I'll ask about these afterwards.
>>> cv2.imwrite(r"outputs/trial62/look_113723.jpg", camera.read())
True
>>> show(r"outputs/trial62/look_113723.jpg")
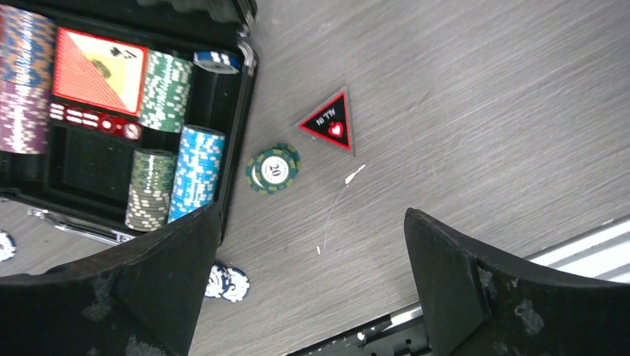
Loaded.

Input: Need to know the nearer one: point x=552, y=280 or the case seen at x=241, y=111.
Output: Between point x=552, y=280 and the case seen at x=241, y=111, the one more in the foreground is point x=552, y=280.
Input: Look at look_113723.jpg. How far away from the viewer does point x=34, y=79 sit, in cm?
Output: From where the picture was taken, point x=34, y=79 is about 30.6 centimeters away.
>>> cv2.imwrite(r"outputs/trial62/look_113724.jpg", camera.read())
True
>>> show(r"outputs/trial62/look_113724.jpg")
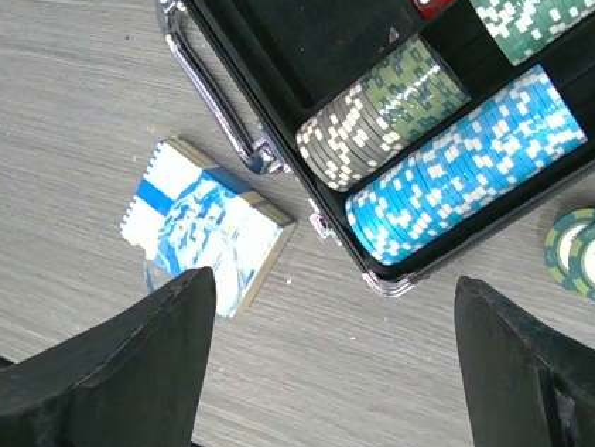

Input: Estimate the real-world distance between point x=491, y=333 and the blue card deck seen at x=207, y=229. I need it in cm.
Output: The straight-line distance between point x=491, y=333 and the blue card deck seen at x=207, y=229 is 25.6 centimeters.
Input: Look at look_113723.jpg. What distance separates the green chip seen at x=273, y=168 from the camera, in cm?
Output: The distance from the camera to the green chip seen at x=273, y=168 is 30.9 centimeters.
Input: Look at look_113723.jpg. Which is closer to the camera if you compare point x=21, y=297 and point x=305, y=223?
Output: Comparing point x=21, y=297 and point x=305, y=223, the smaller distance from the camera belongs to point x=21, y=297.
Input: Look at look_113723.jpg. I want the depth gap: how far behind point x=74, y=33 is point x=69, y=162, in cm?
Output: The depth of point x=69, y=162 exceeds that of point x=74, y=33 by 4.8 centimeters.
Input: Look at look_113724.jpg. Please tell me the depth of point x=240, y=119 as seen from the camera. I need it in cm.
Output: The depth at point x=240, y=119 is 35.7 centimeters.
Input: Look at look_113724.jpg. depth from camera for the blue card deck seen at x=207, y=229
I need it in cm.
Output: The depth of the blue card deck seen at x=207, y=229 is 34.8 centimeters.
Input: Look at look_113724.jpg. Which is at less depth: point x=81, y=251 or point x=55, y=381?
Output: Between point x=81, y=251 and point x=55, y=381, the one more in the foreground is point x=55, y=381.
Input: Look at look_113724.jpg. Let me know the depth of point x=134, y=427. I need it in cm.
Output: Measured from the camera, point x=134, y=427 is 9.6 centimeters away.
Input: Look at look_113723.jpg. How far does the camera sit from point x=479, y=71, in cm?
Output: The image puts point x=479, y=71 at a depth of 29.3 centimeters.
